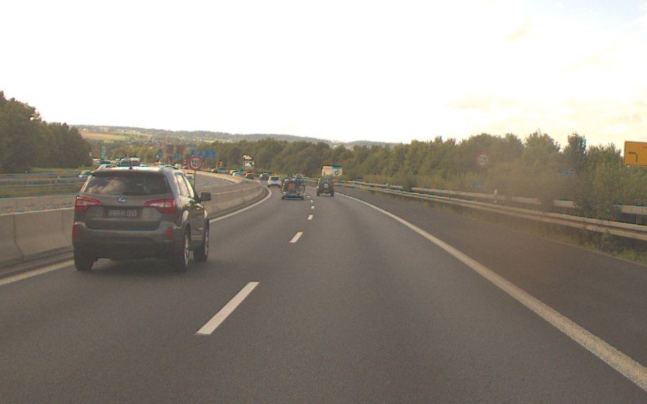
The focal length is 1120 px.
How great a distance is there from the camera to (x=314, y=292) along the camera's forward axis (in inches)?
628

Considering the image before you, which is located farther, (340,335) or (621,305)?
(621,305)

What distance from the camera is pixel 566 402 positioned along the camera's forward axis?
793cm

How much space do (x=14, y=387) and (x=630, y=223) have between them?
75.2ft

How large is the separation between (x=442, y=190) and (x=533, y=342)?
61.8 m

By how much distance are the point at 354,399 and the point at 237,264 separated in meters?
13.4

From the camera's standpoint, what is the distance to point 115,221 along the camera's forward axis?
16.7 m

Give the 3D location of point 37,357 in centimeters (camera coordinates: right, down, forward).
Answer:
(-250, 130, 1000)

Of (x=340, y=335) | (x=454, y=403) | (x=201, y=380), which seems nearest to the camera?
(x=454, y=403)

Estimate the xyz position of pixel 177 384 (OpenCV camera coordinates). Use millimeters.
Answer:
(-1113, 1331, 8674)

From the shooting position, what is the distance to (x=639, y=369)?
9.36m

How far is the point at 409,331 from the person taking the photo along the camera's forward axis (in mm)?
11917

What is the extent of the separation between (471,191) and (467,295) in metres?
45.5

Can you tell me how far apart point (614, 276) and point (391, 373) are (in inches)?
432

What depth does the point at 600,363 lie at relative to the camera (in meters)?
9.67

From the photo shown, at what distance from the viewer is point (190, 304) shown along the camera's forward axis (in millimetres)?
14197

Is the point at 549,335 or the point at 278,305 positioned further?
the point at 278,305

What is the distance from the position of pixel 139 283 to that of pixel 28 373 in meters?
8.09

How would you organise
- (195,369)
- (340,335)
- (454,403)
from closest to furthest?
(454,403) < (195,369) < (340,335)

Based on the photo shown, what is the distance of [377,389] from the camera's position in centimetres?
852

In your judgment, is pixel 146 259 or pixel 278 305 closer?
pixel 278 305

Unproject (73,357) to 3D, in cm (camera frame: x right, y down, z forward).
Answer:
(-217, 129, 992)

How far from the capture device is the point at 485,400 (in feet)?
26.2
